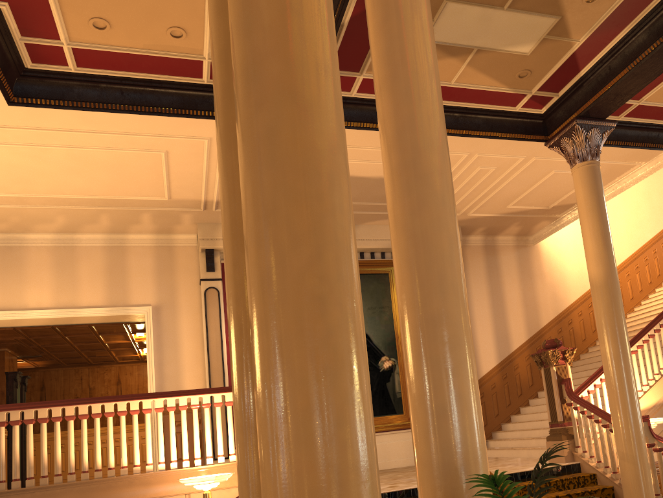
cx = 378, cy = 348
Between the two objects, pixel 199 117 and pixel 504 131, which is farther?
pixel 504 131

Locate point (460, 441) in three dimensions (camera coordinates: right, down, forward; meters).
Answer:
(0.39, 0.42, 2.57)

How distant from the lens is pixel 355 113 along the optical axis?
22.3ft

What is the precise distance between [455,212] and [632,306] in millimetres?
12347

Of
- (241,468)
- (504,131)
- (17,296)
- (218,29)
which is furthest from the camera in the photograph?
(17,296)

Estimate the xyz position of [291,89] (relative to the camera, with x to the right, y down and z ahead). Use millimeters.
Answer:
(-263, -776, 1685)

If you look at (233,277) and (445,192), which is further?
(445,192)

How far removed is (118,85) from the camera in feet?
19.4

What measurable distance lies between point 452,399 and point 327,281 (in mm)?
1174

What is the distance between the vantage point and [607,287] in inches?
278

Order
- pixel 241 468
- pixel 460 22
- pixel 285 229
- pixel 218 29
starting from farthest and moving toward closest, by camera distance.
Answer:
1. pixel 460 22
2. pixel 218 29
3. pixel 241 468
4. pixel 285 229

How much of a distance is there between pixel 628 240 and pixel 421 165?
12.9 meters

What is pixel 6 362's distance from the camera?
37.5 ft

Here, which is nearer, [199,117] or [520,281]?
[199,117]

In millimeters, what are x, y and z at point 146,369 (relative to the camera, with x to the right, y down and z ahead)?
(-6133, 529, 15039)

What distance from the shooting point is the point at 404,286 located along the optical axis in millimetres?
2742

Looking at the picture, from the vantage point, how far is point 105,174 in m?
8.04

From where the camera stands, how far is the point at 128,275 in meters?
10.2

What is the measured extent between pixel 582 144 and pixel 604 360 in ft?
9.21

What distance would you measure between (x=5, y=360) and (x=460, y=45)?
415 inches

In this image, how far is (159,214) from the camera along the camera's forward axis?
377 inches

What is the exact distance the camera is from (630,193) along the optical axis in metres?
14.3

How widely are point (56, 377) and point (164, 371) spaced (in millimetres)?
6077
